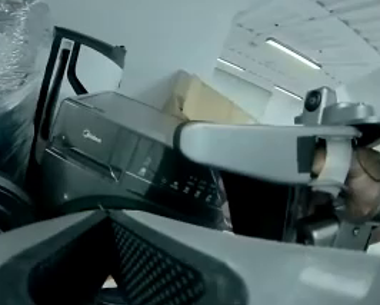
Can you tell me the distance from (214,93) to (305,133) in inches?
43.32

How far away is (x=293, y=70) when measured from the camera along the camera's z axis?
160.83 inches

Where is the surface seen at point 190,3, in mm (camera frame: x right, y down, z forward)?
(81, -1140, 1487)

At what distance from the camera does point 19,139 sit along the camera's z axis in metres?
0.53

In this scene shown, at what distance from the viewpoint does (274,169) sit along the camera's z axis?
12.2cm

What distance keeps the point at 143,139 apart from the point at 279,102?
4832mm

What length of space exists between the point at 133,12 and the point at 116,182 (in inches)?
55.68

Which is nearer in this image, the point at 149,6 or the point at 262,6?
the point at 149,6

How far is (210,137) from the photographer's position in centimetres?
12.3

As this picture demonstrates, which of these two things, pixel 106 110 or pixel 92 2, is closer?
pixel 106 110

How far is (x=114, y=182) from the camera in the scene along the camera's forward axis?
1.592 ft

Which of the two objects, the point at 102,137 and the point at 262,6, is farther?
the point at 262,6

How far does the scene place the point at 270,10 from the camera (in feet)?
9.00

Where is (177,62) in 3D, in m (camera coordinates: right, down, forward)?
(-0.066, -0.705, 1.640)

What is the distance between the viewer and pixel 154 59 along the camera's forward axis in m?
1.56

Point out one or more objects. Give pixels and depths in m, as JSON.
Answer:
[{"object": "dark grey front-loading washing machine", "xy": [117, 149], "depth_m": 0.467}]

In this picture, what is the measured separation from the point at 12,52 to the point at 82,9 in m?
1.23

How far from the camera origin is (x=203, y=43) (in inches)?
65.71
